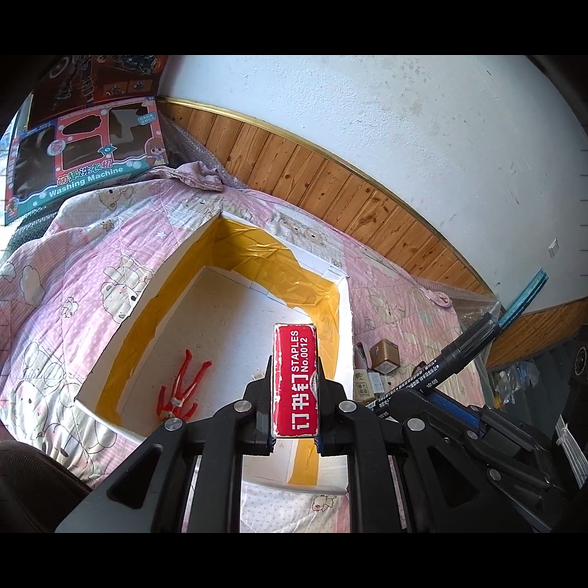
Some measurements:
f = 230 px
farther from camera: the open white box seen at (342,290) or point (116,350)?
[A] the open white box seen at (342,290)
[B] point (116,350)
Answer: A
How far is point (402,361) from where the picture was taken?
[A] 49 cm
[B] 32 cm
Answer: A
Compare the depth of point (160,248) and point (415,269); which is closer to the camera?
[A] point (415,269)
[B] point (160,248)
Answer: B
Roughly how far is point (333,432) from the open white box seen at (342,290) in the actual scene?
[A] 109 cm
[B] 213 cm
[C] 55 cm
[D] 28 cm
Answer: D
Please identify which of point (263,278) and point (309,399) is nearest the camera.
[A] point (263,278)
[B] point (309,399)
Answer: B
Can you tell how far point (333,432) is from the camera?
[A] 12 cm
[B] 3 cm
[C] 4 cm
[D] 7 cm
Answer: D
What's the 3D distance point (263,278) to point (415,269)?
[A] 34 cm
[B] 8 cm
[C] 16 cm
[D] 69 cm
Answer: D
